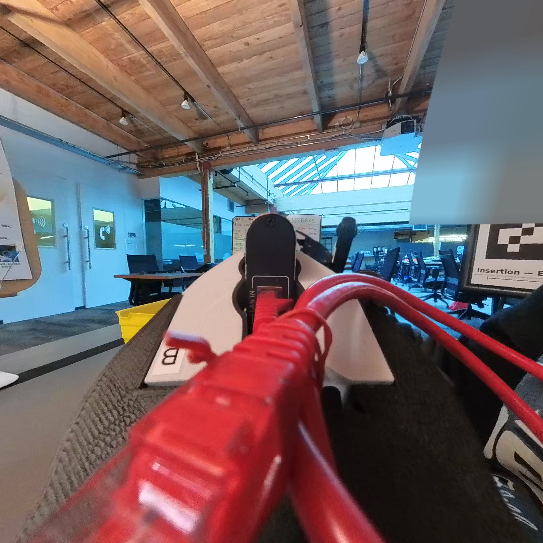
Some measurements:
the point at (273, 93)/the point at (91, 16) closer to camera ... point at (91, 16)
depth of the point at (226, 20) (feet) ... 8.0
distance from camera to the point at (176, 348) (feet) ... 0.2
